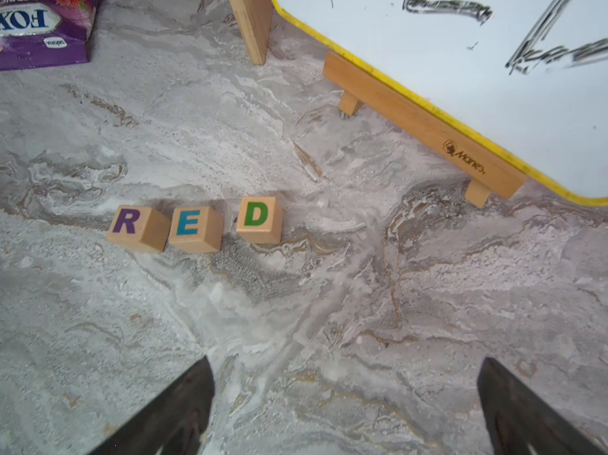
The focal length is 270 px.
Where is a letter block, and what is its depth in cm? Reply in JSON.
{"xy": [259, 219], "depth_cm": 21.9}
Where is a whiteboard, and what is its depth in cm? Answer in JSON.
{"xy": [578, 76], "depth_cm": 16.6}
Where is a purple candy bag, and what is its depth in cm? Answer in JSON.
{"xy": [32, 26], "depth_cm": 31.4}
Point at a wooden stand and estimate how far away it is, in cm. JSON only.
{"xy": [495, 176], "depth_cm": 20.0}
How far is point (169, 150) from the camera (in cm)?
28.1
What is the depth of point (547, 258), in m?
0.231
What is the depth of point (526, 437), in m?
0.069
